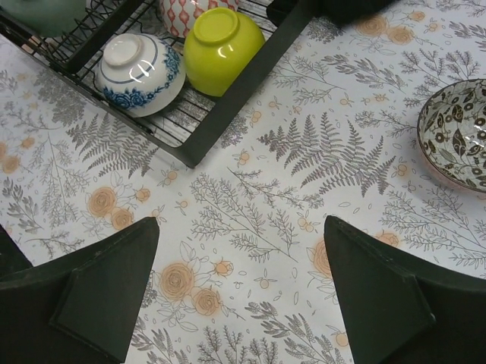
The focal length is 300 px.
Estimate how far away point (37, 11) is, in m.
0.405
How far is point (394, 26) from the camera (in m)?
0.389
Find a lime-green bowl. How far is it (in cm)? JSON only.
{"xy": [223, 41], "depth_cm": 32.8}
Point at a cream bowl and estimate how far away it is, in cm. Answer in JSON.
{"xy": [140, 73], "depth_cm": 35.0}
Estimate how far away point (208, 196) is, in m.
0.355
